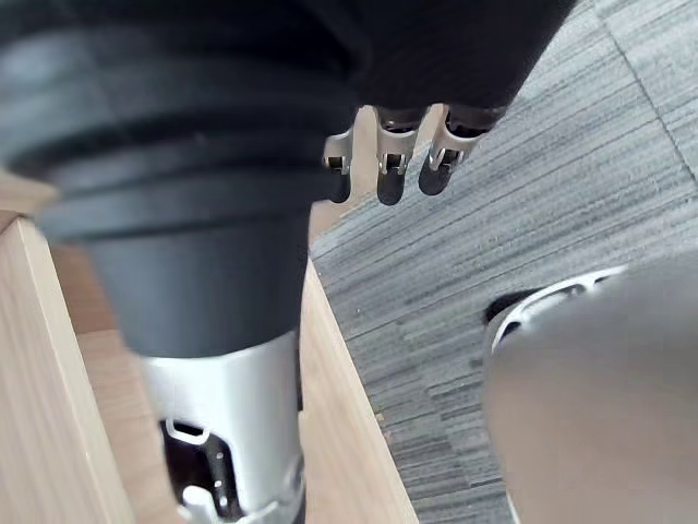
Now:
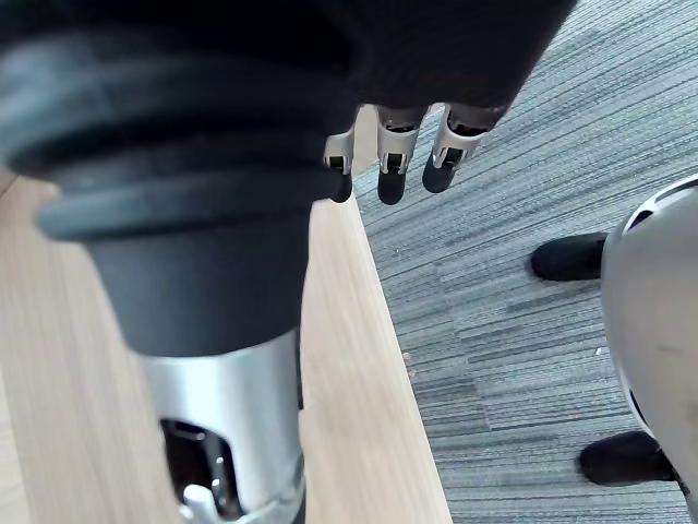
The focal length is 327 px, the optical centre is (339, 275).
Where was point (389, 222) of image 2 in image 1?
[348, 283]
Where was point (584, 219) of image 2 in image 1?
[530, 275]
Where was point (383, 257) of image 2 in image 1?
[345, 317]
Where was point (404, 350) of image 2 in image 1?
[376, 412]
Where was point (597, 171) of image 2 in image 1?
[537, 230]
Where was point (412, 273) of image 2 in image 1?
[376, 333]
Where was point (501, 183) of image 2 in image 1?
[450, 243]
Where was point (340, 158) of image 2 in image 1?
on the gripper
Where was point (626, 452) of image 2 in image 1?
hidden
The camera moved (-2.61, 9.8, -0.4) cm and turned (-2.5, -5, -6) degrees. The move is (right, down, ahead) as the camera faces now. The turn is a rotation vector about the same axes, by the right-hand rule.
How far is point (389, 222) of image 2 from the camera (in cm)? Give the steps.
In image 1: (348, 283)
Lens distortion: small
Without the rotation = (348, 283) rotated by (2.5, 5, 6) degrees = (377, 271)
Shift in y = 271 − 222 = 49 px
Pixels from centre = 271 − 275 = -4 px
Depth = (focal length × move down − pixels from centre × move ahead) ÷ shift = (327 × 9.8 − (-4) × (-0.4)) ÷ 49 = (3204.6 − 1.6) ÷ 49 = 3203 ÷ 49 = 65.4 cm
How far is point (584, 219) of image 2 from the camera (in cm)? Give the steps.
In image 1: (530, 275)
Lens distortion: small
Without the rotation = (530, 275) rotated by (2.5, 5, 6) degrees = (570, 283)
Shift in y = 283 − 219 = 64 px
Pixels from centre = 283 − 275 = 8 px
Depth = (focal length × move down − pixels from centre × move ahead) ÷ shift = (327 × 9.8 − 8 × (-0.4)) ÷ 64 = (3204.6 − (-3.2)) ÷ 64 = 3207.8 ÷ 64 = 50.1 cm
